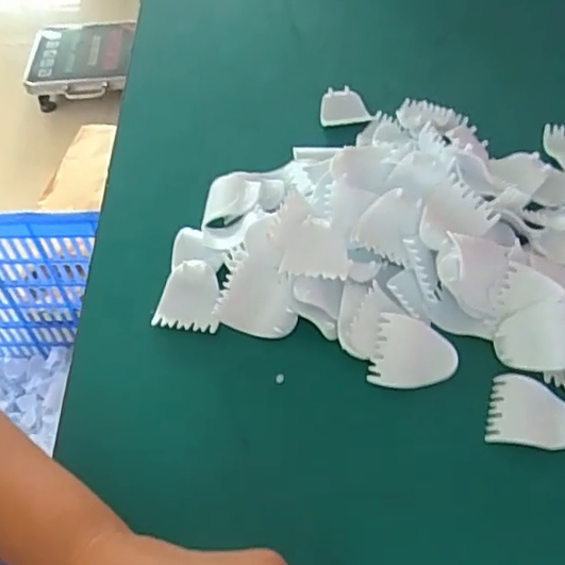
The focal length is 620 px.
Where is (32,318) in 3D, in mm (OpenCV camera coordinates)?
(-434, 63, 1073)

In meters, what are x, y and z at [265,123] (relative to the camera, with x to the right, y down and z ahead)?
(-0.021, -0.192, 0.748)

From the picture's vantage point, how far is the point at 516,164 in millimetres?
447

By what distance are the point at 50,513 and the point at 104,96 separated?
4.793 ft

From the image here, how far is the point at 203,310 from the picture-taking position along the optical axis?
1.223 ft

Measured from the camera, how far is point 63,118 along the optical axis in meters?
1.571

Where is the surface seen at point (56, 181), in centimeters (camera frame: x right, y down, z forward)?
(-52.0, -23.4, 142.4)

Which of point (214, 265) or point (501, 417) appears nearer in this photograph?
point (501, 417)

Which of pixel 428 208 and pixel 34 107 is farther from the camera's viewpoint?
pixel 34 107

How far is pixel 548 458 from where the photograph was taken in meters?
0.323

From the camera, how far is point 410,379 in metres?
0.348

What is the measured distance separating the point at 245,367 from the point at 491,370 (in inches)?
5.56

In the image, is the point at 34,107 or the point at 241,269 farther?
the point at 34,107

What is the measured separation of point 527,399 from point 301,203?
17.2 centimetres

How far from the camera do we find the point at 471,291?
0.359 m

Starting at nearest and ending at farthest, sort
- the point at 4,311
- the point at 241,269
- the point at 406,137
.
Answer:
the point at 241,269, the point at 406,137, the point at 4,311

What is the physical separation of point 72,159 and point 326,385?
3.953 feet

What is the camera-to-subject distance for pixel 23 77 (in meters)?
1.559

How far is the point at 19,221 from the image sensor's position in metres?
0.879

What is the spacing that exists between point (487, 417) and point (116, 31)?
1.604 meters

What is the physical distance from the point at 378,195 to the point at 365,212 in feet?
0.044

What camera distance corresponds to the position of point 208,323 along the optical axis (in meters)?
0.373

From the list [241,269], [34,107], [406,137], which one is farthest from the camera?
[34,107]
